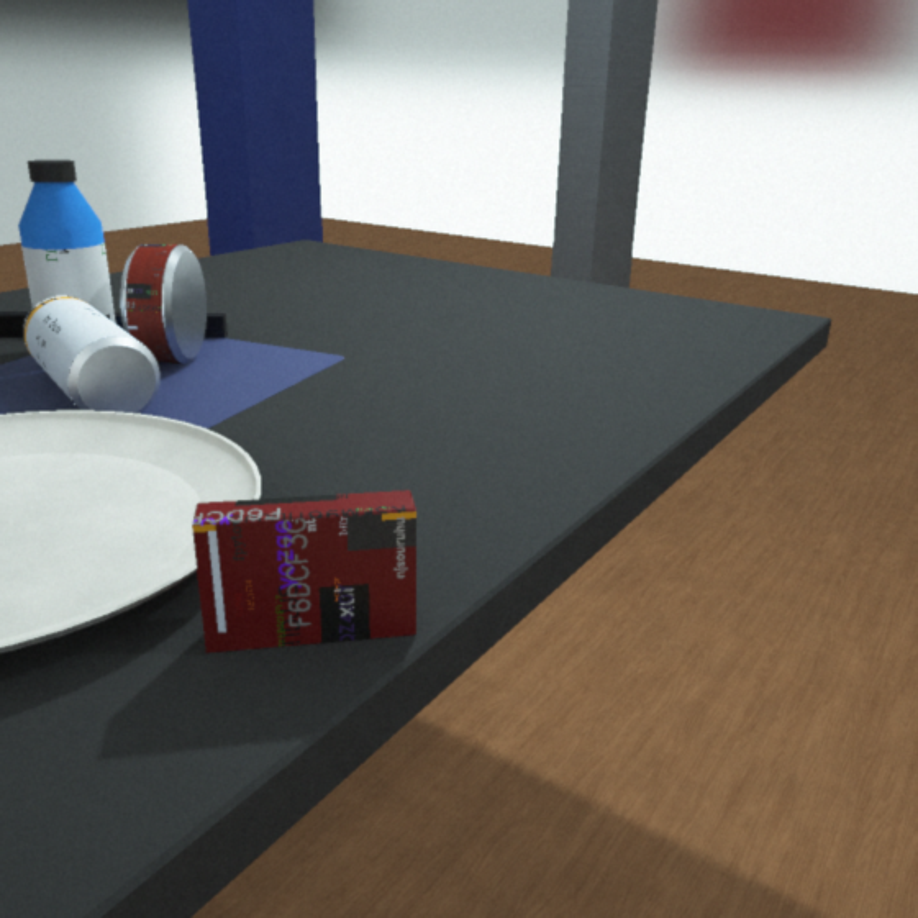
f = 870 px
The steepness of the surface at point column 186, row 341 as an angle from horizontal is 89 deg.
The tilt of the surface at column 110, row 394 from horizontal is 90 deg.
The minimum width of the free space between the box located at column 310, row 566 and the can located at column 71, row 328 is 236 mm.
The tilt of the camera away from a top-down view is 67 deg.
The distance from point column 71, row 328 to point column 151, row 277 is 75 mm.
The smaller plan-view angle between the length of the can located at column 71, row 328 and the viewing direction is 36 deg.
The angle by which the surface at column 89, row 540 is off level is 0 deg.
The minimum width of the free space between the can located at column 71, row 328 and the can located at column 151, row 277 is 6 mm.
